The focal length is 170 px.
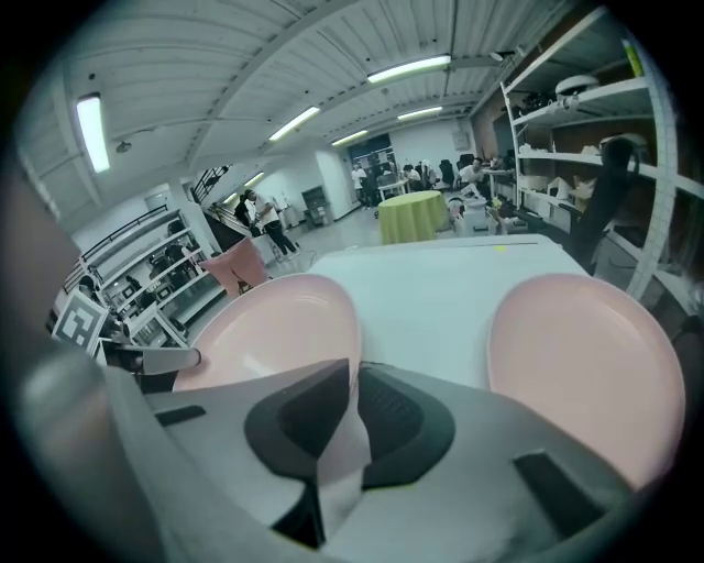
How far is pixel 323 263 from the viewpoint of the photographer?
1.524 feet

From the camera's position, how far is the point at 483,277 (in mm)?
223

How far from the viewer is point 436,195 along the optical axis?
4.159ft

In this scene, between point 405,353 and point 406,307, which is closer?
point 405,353

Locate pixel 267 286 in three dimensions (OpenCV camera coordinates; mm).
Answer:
(-107, 12, 196)

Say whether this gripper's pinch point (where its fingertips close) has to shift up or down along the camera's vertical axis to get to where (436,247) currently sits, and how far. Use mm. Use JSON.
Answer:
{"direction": "up", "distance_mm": 119}

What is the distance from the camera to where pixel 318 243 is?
3.799m

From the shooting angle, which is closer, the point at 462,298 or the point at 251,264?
the point at 462,298

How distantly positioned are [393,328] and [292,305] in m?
0.129

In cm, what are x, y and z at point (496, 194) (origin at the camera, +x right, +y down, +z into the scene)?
(386.1, -221.7, 330.9)

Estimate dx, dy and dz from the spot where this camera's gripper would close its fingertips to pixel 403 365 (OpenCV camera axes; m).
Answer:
(0.061, 0.041, 0.053)

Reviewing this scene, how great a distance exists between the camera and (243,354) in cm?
15.8

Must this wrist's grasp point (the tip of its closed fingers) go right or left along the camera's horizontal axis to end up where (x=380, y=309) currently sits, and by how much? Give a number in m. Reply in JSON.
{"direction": "right", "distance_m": 0.049}

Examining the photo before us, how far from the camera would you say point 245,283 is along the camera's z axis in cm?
176.3

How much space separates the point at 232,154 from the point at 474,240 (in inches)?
202.02

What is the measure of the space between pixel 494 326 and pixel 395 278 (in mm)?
188

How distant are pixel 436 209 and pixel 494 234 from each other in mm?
962

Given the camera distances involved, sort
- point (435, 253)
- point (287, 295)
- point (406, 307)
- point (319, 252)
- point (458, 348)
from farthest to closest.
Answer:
point (319, 252) > point (435, 253) > point (406, 307) > point (287, 295) > point (458, 348)

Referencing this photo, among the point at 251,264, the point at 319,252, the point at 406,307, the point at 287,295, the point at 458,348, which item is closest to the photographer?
the point at 458,348

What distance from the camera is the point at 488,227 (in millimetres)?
1508

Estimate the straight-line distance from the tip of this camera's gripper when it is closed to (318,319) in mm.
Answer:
61

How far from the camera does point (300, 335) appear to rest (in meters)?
0.158

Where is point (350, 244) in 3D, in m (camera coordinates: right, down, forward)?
(-0.033, -0.608, 3.077)

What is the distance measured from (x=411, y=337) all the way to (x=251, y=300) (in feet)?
0.676

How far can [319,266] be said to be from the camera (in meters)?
0.453

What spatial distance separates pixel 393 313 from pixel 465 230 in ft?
6.440

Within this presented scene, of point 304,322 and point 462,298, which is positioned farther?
point 462,298
